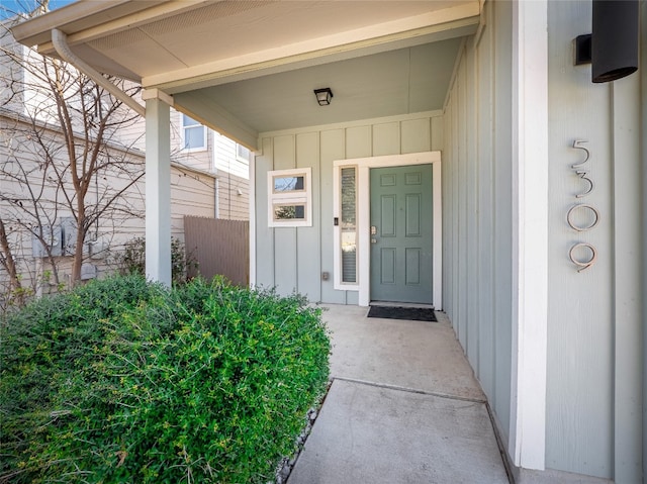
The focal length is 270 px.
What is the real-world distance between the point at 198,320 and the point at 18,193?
3.68 metres

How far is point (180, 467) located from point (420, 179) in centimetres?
371

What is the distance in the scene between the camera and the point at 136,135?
618cm

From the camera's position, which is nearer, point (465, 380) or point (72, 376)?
point (72, 376)

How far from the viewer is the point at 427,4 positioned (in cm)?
184

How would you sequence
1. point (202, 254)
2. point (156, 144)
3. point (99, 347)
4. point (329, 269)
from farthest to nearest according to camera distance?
1. point (202, 254)
2. point (329, 269)
3. point (156, 144)
4. point (99, 347)

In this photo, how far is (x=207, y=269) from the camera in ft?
17.8

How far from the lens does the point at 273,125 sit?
403 cm

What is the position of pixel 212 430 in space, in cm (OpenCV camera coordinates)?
(-34, 59, 84)

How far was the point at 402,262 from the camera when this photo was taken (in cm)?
381

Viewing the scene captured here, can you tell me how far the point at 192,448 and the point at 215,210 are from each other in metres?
6.02

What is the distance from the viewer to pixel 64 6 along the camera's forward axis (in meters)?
1.96

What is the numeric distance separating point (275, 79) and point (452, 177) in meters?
2.13

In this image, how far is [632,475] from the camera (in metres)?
1.06

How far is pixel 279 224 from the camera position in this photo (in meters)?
4.26

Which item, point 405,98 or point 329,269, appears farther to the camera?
point 329,269

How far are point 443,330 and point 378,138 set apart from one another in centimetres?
263

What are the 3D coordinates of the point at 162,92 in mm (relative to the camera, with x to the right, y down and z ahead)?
(-1619, -1503, 2715)

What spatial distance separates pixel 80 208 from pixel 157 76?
166 centimetres

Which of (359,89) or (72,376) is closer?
(72,376)

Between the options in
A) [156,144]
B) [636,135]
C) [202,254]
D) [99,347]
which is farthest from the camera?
[202,254]

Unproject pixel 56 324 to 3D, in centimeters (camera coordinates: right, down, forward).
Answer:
(-143, 44, 144)

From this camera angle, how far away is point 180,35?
210 cm
